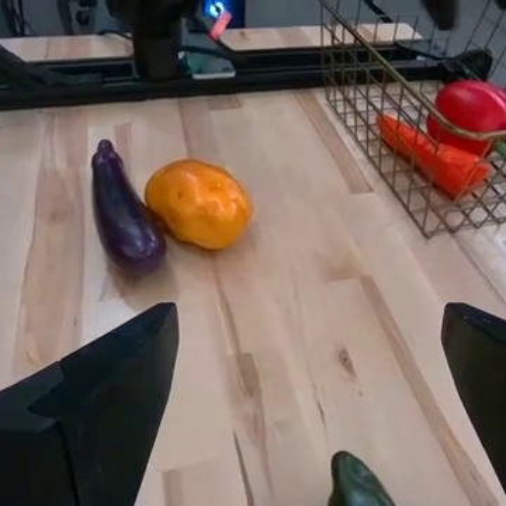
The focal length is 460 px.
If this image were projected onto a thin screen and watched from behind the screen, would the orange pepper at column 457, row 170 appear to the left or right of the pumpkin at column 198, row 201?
left
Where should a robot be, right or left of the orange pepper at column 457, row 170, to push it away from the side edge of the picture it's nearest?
right
